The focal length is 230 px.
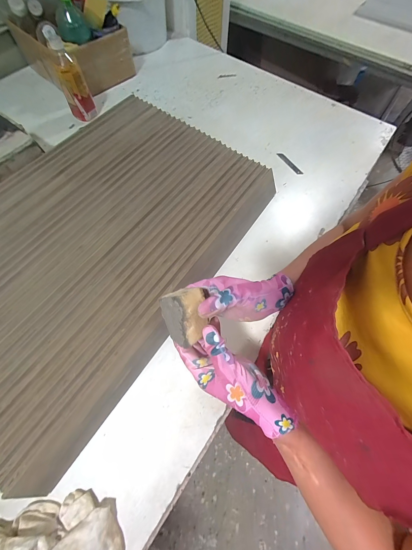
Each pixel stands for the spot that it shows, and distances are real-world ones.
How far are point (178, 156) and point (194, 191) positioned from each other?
12.4cm

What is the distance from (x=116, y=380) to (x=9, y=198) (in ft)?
1.54

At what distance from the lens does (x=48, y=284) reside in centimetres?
43.7

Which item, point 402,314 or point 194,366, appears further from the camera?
point 194,366

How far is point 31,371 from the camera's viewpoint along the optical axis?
0.38 metres

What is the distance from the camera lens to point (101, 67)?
736 mm

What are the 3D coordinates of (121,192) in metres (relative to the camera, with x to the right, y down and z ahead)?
(-0.198, -0.192, 0.536)

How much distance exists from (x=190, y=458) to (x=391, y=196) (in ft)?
1.53

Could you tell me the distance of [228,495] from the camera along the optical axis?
104.9 cm

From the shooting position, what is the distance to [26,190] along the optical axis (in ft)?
1.73

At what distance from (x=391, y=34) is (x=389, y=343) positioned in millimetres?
1738

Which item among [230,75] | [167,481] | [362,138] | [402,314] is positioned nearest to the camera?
[402,314]

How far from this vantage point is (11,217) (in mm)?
495

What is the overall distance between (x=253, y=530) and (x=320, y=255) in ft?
4.46

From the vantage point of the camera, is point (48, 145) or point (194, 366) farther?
point (48, 145)

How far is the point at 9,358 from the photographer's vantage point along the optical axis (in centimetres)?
38.0

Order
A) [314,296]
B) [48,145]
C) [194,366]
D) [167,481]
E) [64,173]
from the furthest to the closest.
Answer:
[48,145] → [64,173] → [167,481] → [194,366] → [314,296]

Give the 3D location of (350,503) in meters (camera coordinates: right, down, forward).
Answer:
(0.145, 0.229, 0.231)

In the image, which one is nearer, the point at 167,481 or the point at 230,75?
the point at 167,481

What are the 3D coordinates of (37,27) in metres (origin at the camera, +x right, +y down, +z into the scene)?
(-0.480, -0.705, 0.656)

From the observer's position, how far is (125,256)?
465mm

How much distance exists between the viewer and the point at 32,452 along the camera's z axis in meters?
0.33

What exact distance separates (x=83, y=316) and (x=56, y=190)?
1.066ft
